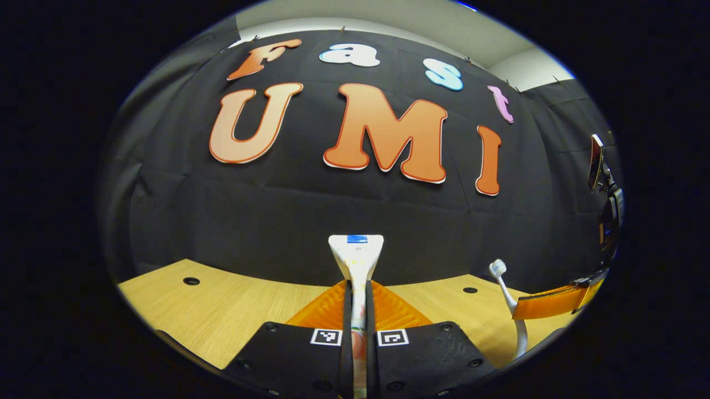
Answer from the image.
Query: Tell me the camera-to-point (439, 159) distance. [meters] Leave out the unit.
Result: 0.534
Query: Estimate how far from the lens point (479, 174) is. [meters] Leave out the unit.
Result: 0.569
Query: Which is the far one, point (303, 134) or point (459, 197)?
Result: point (459, 197)
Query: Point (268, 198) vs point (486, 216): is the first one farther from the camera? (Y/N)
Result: N
